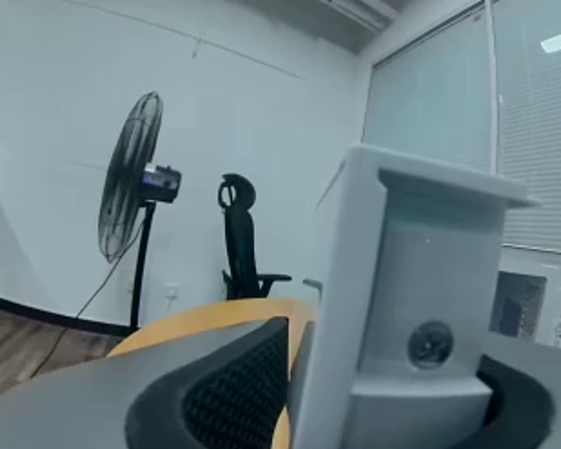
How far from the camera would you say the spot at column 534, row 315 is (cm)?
24.4 cm

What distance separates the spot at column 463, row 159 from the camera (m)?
1.083 m

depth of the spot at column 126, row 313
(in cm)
172.2 cm

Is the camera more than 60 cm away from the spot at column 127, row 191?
yes

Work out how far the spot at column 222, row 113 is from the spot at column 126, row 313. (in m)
1.461 m

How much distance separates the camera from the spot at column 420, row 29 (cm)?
139.8 cm

